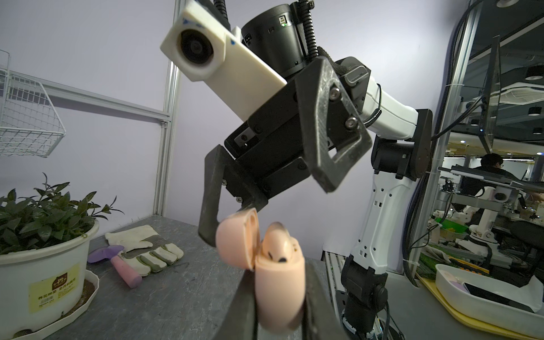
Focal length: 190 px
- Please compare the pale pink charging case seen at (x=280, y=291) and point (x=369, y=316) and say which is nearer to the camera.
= pale pink charging case seen at (x=280, y=291)
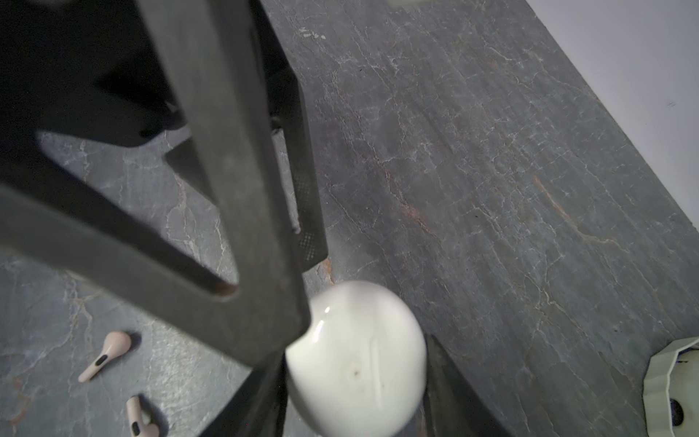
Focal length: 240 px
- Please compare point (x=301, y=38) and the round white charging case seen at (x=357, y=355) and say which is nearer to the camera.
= round white charging case seen at (x=357, y=355)
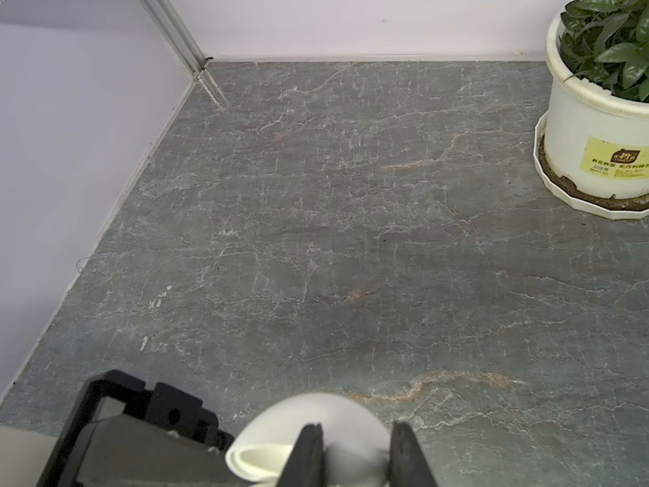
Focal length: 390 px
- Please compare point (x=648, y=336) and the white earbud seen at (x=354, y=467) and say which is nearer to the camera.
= white earbud seen at (x=354, y=467)
